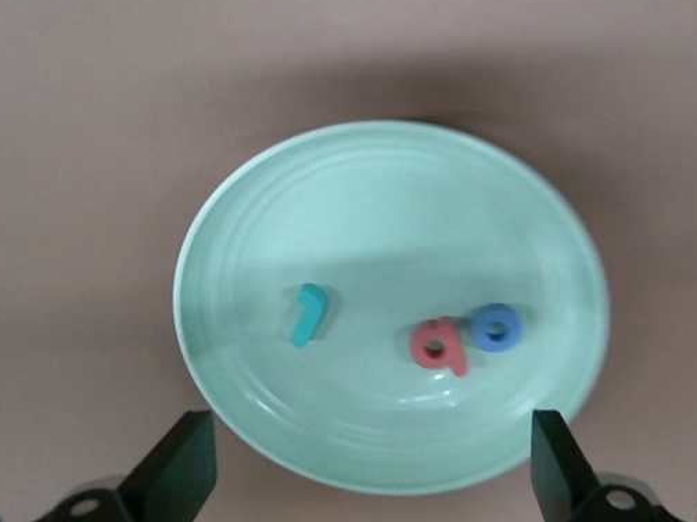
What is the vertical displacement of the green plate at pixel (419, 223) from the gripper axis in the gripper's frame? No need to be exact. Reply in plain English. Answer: About 2 in up.
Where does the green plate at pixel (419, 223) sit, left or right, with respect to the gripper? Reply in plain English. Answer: right
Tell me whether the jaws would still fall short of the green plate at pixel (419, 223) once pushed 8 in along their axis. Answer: no
